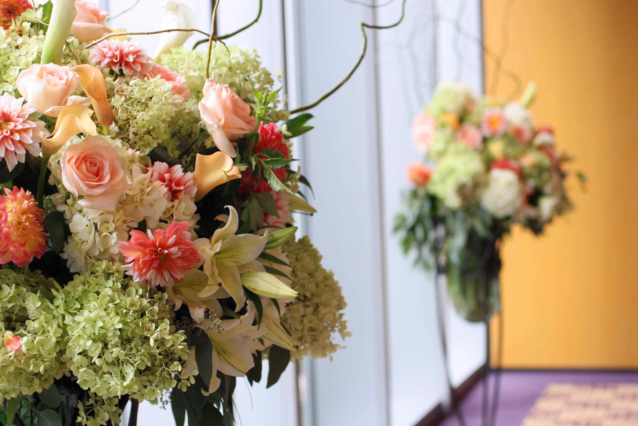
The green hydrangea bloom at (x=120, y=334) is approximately 16 cm in width.
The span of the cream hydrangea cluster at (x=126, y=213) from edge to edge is 15 cm.
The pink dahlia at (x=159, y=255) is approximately 8 cm in width.
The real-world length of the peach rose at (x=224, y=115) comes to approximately 10 cm.
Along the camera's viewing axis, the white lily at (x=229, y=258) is 110 cm out.
